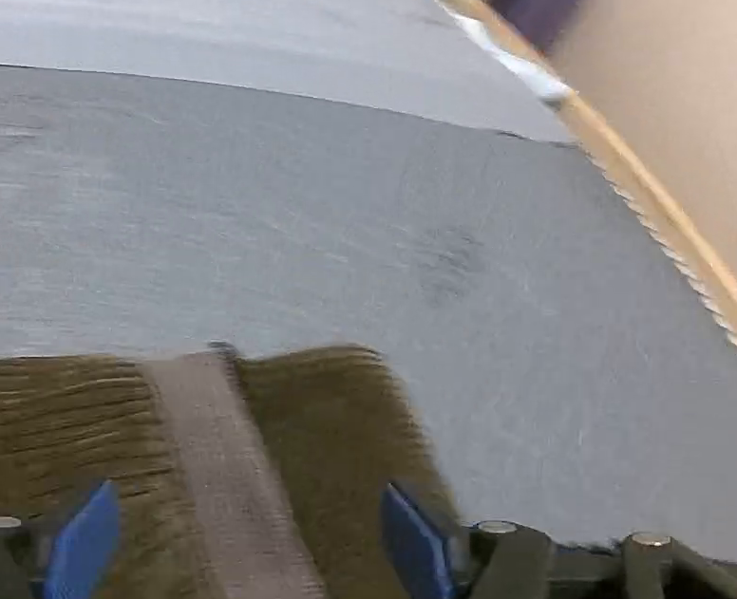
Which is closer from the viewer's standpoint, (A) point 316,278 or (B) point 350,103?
(A) point 316,278

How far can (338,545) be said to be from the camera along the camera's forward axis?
27.5 centimetres

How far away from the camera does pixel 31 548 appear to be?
0.090 m

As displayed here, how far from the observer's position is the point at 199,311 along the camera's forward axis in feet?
1.235

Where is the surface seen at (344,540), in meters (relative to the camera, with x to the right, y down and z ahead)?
(-0.008, 0.099, 0.278)

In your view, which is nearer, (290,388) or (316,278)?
(290,388)

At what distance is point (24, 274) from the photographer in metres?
0.330

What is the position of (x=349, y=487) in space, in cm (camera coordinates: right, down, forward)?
(-0.7, 8.2, 29.9)

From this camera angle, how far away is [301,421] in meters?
0.313

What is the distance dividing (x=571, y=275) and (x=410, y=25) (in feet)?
1.554

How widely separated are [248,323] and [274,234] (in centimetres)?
9.0

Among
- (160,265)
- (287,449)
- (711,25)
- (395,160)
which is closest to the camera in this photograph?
(287,449)

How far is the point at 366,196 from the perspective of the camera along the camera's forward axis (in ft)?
1.808

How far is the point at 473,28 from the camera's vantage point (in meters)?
1.074

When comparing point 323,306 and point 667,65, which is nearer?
point 323,306

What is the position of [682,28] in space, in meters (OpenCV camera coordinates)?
(0.676, -0.562, 1.291)

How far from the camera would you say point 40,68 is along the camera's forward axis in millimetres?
465

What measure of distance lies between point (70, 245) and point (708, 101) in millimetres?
1316

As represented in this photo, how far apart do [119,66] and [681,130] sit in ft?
3.892

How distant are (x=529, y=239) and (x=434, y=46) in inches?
15.42

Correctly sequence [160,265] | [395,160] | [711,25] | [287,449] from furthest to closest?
[711,25] > [395,160] > [160,265] > [287,449]

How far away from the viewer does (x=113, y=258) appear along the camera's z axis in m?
0.372

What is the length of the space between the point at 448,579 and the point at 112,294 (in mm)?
302
